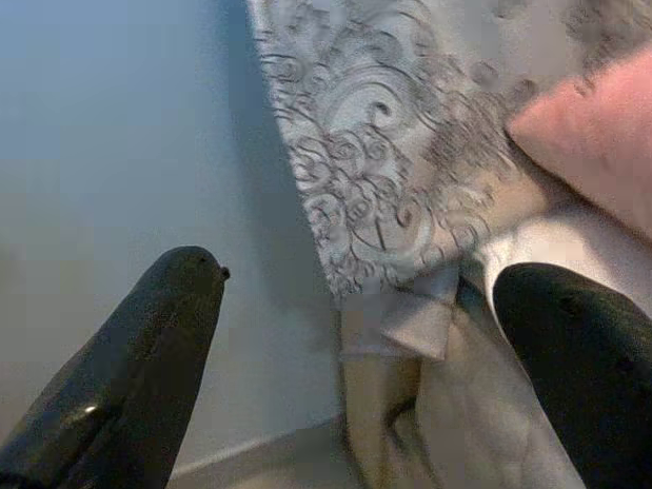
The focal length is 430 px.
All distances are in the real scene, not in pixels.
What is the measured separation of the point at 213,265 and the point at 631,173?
29.0cm

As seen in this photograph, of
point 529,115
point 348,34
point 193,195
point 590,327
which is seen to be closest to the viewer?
point 590,327

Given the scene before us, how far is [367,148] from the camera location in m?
0.318

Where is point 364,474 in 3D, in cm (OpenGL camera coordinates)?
(6.8, -40.5, -75.6)

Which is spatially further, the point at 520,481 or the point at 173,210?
the point at 173,210

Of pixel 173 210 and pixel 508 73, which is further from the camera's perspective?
pixel 173 210

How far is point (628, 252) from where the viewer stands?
1.002ft

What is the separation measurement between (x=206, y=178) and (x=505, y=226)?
0.309 metres

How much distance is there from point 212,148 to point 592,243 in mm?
367

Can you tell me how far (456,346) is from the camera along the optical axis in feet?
1.250

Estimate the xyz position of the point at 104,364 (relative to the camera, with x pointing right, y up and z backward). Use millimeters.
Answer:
(-31, -17, -61)

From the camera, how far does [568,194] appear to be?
1.152 feet

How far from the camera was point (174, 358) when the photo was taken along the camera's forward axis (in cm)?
7.2

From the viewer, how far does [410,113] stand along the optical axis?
0.320 meters

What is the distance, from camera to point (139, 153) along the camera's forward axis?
1.427 ft

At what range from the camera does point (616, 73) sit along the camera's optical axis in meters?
0.318

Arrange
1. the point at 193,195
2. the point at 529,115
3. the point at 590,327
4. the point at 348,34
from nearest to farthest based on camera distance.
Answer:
the point at 590,327
the point at 348,34
the point at 529,115
the point at 193,195

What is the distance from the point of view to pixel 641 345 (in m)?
0.064

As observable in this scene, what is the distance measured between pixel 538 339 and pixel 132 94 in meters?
0.425

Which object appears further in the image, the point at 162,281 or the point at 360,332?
the point at 360,332

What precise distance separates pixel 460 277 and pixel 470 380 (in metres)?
0.091

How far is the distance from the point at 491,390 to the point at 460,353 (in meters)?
0.040

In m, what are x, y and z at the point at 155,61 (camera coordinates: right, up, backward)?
(-0.160, 0.171, -0.400)
